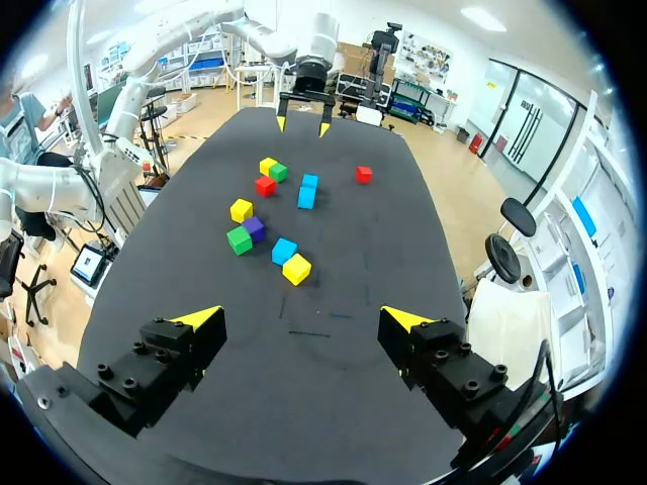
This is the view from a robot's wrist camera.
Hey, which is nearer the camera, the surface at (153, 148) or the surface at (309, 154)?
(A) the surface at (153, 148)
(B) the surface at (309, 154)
(B)
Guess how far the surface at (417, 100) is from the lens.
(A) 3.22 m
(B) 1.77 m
(A)
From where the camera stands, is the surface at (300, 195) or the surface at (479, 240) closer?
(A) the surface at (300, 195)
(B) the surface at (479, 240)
(A)
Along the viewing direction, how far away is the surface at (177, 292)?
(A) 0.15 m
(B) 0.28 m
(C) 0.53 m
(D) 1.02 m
(B)
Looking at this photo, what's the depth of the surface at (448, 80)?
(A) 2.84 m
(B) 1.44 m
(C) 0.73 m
(A)
